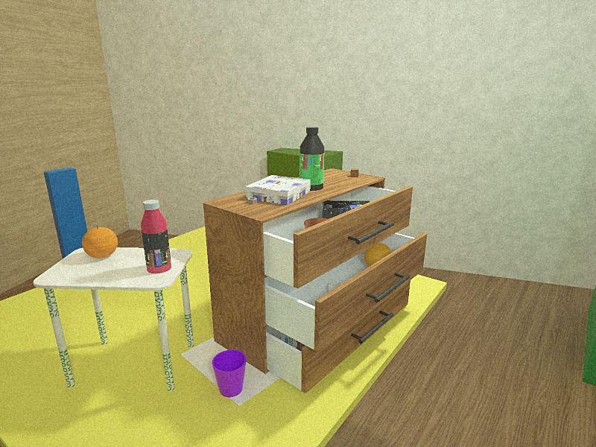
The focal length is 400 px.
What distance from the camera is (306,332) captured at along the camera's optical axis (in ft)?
2.65

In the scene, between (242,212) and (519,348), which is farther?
(519,348)

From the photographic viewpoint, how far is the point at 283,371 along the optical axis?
0.89m

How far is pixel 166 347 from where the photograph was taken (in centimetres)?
83.9

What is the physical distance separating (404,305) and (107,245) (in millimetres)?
816

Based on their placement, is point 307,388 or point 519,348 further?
point 519,348

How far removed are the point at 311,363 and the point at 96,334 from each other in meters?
0.61

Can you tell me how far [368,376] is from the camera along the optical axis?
3.023ft

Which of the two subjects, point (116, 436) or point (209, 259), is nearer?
point (116, 436)

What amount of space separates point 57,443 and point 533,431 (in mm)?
1906

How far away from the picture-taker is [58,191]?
1903mm

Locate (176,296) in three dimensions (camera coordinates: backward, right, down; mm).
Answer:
(-1257, -382, 228)

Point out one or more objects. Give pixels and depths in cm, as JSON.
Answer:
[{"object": "cup", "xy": [229, 379], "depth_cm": 83.3}, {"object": "box", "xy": [278, 189], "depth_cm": 90.5}, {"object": "bottle", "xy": [155, 238], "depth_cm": 80.6}]

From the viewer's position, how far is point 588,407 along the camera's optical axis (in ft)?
6.33

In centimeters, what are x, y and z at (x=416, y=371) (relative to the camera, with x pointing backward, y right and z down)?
(-216.4, 64.2, 79.9)

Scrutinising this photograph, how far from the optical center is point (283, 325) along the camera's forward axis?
2.796 feet

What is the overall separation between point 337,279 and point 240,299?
0.29 meters

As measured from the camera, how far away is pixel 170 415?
0.81 m
